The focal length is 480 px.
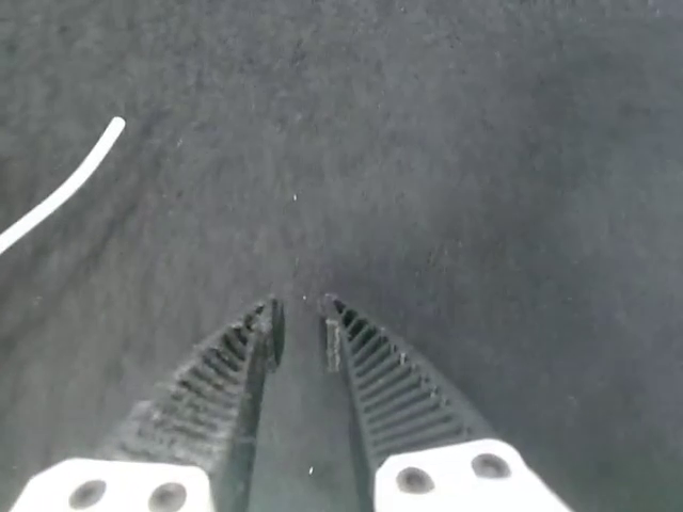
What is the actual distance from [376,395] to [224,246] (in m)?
0.07

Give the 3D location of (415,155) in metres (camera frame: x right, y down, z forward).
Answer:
(0.026, -0.031, 0.158)

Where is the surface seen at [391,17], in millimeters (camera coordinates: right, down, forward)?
(19, -77, 161)

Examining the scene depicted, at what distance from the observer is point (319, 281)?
0.15m

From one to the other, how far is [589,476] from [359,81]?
0.487 feet

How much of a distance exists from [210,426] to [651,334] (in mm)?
150

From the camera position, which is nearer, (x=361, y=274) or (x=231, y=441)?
(x=231, y=441)

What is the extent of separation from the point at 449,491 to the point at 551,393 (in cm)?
10.1

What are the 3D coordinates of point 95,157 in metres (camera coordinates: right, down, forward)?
(-0.072, -0.028, 0.147)

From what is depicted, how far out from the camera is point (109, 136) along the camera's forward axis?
5.83 inches

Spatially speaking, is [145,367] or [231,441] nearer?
[231,441]

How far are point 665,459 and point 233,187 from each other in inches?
6.63

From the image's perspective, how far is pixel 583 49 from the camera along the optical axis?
16.8 cm

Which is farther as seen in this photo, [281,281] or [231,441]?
[281,281]

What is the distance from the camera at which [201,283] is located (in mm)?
147

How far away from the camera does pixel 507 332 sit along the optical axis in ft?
0.52

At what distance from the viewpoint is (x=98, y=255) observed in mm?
145

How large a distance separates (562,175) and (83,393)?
0.17 metres

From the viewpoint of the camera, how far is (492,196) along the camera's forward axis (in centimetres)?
16.0

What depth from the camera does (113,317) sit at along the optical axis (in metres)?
0.14

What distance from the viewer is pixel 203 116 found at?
152 mm
